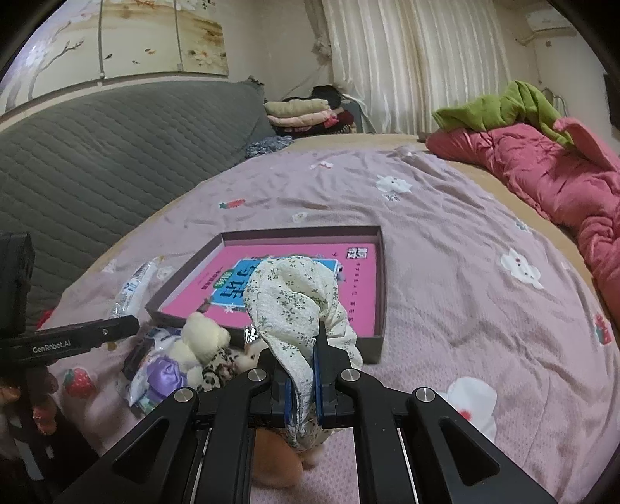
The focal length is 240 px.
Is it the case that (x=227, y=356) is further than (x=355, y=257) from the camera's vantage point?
No

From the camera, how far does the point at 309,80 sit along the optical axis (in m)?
2.171

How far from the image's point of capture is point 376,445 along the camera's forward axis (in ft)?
0.152

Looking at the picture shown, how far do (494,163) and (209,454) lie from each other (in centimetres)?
100.5

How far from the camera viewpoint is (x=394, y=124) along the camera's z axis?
89.30 inches

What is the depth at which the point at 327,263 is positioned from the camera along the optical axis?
13.94 inches

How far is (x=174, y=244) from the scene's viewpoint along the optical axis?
48.1 cm

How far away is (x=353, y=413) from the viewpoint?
0.213 ft

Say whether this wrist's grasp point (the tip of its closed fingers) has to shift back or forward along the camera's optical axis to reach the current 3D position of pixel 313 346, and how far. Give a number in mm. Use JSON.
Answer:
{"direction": "back", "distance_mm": 31}

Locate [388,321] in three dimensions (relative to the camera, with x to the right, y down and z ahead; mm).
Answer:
(90, 61, 247)

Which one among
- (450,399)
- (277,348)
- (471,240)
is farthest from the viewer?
(471,240)

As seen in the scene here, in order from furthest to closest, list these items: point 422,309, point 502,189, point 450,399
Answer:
point 502,189, point 422,309, point 450,399

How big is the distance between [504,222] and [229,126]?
54.85 inches

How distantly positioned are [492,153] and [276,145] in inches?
47.77

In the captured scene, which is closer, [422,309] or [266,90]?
[422,309]

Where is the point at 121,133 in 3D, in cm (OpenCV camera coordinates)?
(-66.0, -47.1, 56.3)

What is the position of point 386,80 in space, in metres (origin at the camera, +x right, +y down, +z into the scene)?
(0.889, -2.029, 1.941)

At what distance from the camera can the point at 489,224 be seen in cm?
36.5

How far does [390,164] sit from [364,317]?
2.101 ft

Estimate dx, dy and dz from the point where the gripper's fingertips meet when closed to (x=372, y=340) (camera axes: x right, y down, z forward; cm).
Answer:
(5.6, 2.8, 6.2)

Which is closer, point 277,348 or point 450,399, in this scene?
point 277,348

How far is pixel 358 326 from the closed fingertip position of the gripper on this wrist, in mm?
126

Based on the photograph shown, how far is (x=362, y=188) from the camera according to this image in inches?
22.32

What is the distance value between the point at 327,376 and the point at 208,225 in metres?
0.538

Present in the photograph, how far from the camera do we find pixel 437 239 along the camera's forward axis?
350 mm

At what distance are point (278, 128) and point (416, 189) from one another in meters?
1.615

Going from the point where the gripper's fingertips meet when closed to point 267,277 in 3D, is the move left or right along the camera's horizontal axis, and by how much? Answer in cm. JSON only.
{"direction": "left", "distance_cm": 1.8}
